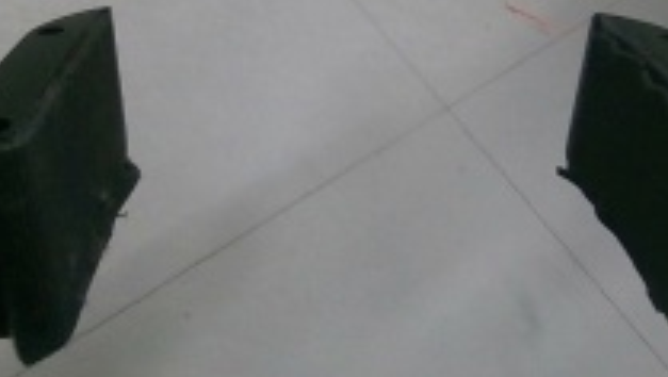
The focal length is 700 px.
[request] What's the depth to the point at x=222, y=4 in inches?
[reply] Looking through the camera, the point at x=222, y=4 is about 6.6 in away.
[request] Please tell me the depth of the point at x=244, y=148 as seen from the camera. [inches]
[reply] The point at x=244, y=148 has a depth from the camera of 6.0 in.
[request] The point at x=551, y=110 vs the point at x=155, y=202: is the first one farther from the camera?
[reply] yes
